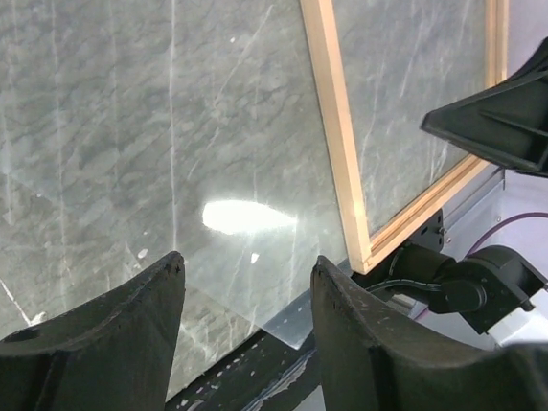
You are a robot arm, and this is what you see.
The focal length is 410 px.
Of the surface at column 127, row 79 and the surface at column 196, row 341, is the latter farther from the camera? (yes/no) yes
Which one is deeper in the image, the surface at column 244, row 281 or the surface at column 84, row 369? the surface at column 244, row 281
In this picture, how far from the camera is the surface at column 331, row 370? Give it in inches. about 4.2 in
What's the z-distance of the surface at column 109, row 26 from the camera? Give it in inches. about 10.0 in
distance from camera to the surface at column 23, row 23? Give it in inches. about 8.9 in
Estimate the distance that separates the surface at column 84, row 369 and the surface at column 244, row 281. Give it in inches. about 12.0 in
